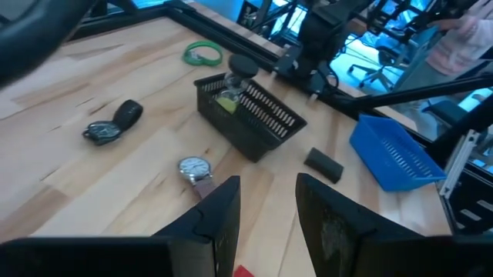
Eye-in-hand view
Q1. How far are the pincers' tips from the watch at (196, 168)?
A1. About 8.2 in from the watch at (196, 168).

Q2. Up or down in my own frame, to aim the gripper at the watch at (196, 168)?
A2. Shift down.

